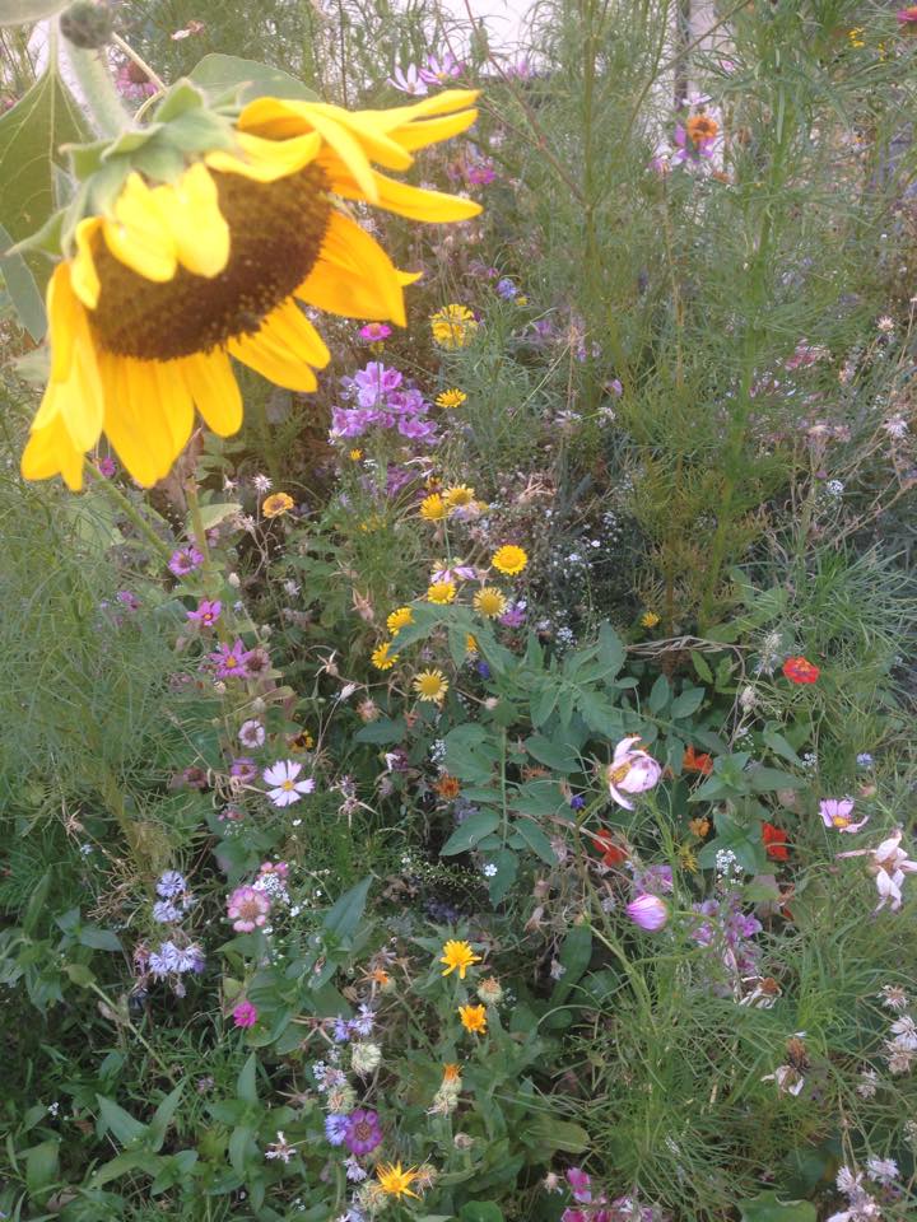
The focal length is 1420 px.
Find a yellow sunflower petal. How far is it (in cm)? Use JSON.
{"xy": [408, 199], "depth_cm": 41.2}
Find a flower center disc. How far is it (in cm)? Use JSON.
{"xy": [226, 295], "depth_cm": 42.3}
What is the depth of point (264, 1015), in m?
0.588
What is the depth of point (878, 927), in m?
0.576
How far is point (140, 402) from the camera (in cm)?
44.4
